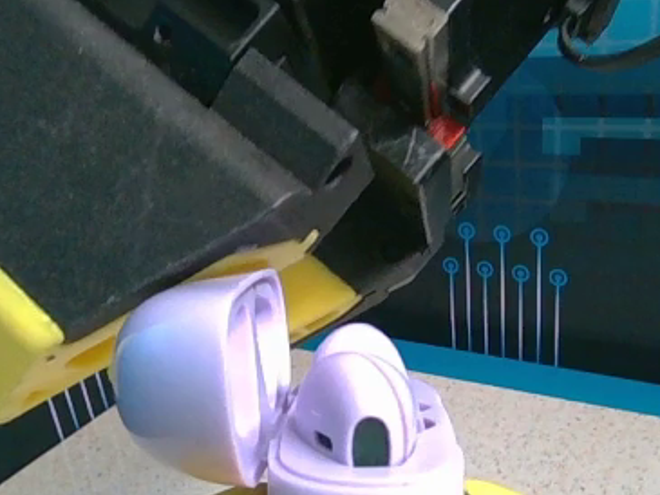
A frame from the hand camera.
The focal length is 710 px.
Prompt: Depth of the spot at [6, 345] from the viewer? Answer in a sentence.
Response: Relative to the camera, the spot at [6, 345] sits at a depth of 9.5 cm.

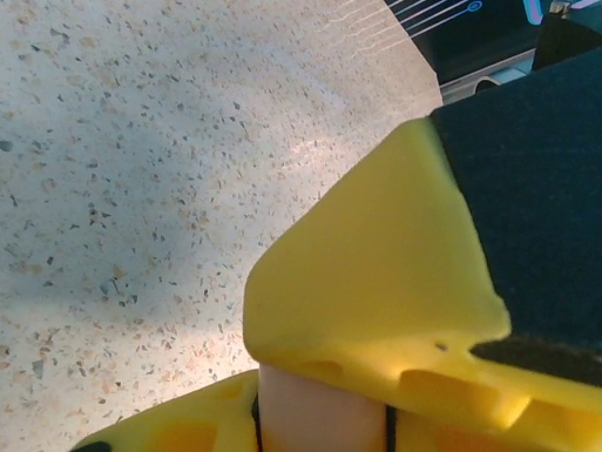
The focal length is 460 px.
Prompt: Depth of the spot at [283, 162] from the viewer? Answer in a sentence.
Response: Relative to the camera, the spot at [283, 162] sits at a depth of 23.8 cm.

